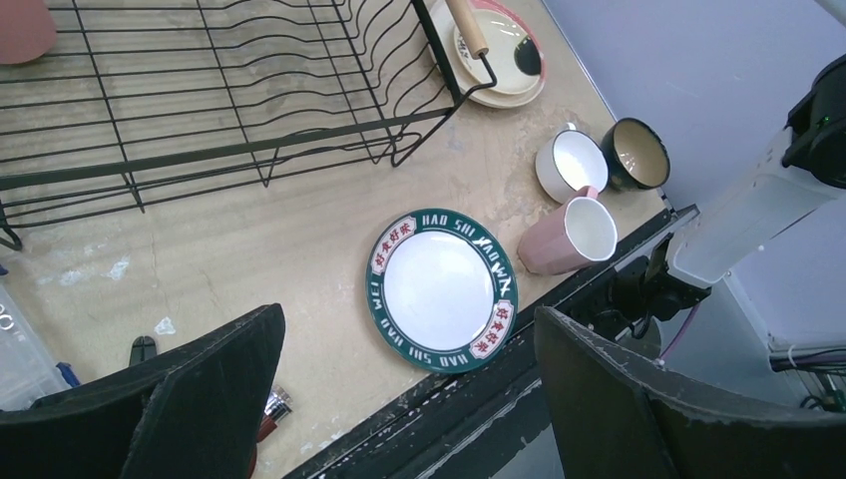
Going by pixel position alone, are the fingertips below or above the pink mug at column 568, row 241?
below
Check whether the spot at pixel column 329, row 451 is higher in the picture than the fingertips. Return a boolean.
false
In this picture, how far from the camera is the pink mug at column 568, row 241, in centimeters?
50.1 centimeters
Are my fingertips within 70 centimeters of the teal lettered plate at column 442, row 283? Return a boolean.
true
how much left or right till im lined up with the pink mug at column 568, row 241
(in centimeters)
right 17.0 centimeters
